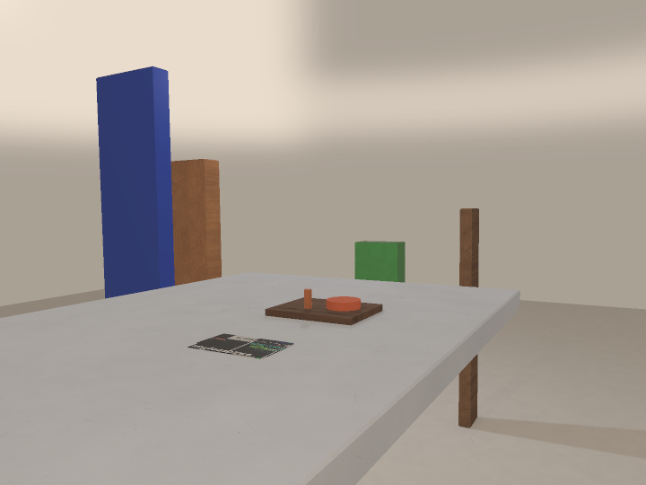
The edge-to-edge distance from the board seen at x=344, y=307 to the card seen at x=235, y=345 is 9 cm.
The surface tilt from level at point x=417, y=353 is 0°.
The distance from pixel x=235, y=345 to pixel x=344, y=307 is 16 cm.
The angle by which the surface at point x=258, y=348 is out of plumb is 90°.
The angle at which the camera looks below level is 4°.
